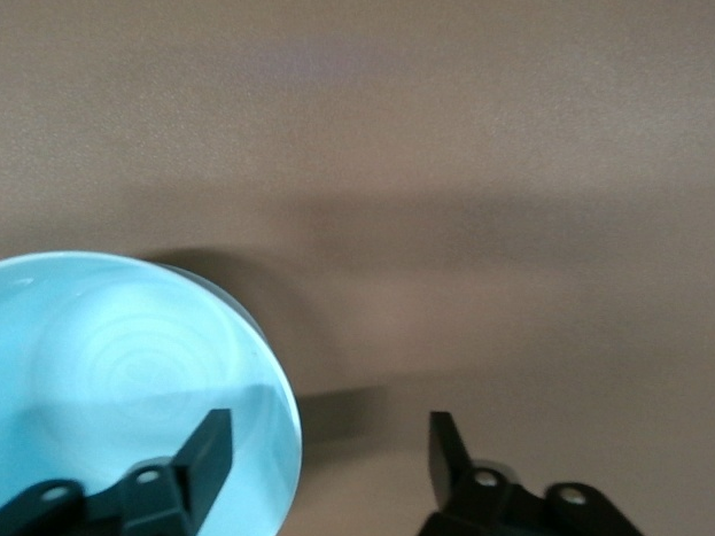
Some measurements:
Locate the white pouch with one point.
Not found.

